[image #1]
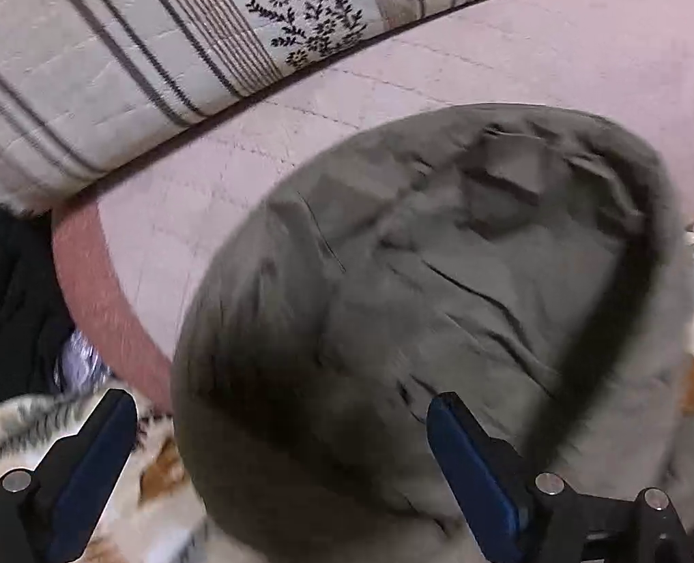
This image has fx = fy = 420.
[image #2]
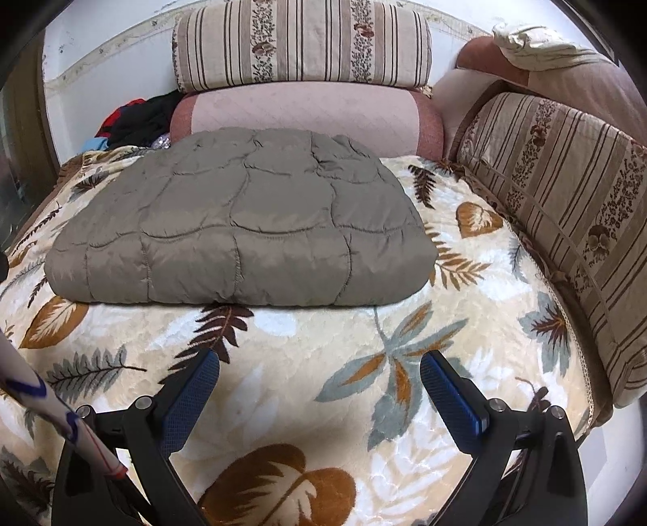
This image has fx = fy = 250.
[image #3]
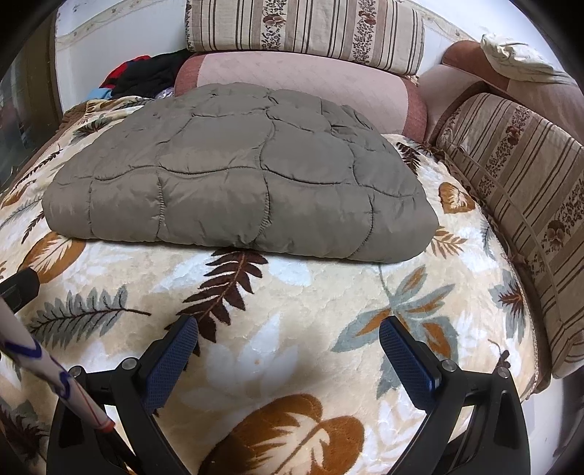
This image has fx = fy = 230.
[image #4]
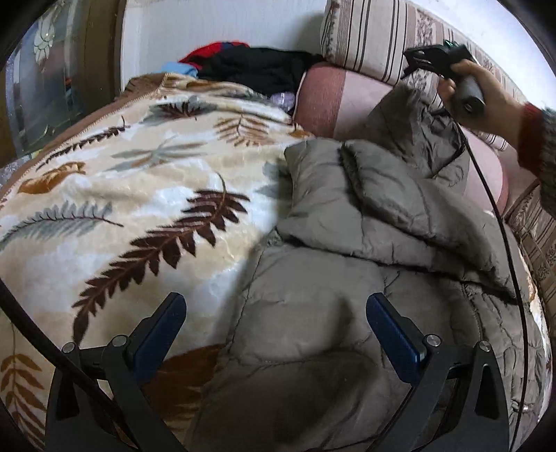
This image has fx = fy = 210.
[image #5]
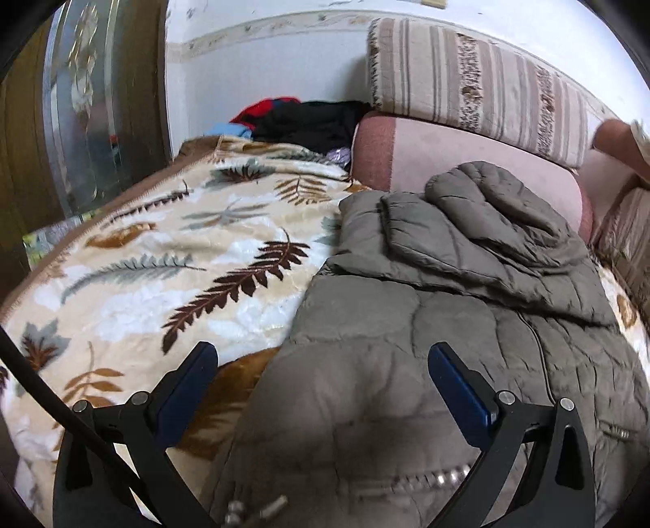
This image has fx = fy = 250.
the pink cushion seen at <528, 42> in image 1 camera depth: 223 millimeters
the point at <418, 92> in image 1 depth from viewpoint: 233 millimeters
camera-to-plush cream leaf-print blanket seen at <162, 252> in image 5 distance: 309 millimeters
